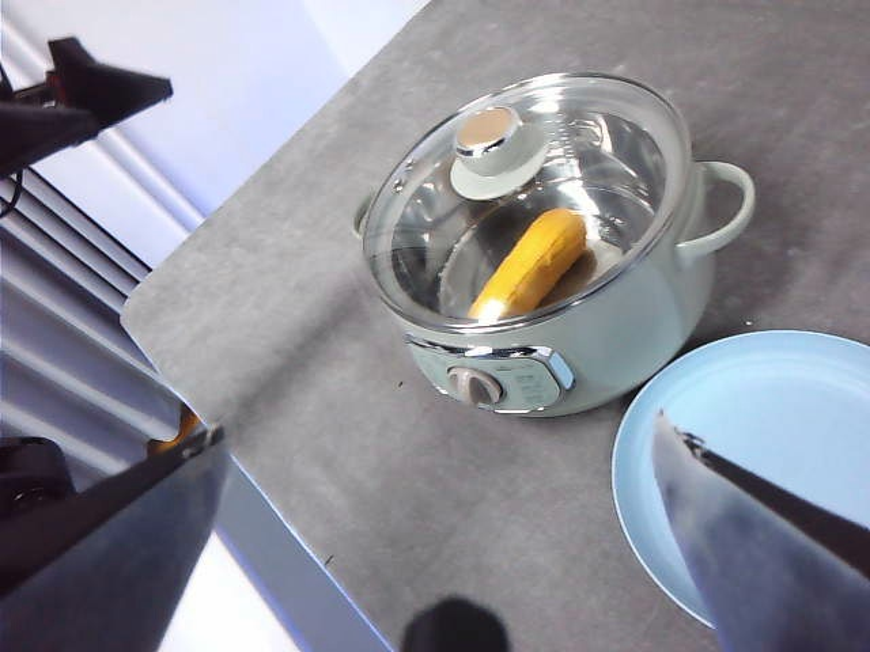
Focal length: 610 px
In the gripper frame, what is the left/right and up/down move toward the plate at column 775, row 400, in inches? 8.7 right, 4.9 down
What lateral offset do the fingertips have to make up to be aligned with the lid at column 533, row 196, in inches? 3.0 right
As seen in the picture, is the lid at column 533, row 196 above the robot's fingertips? yes
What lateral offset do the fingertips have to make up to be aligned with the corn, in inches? 3.2 right
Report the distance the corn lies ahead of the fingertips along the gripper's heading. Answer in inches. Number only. 13.3
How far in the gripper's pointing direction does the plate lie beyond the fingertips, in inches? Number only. 9.8
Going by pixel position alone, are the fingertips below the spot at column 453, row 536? no
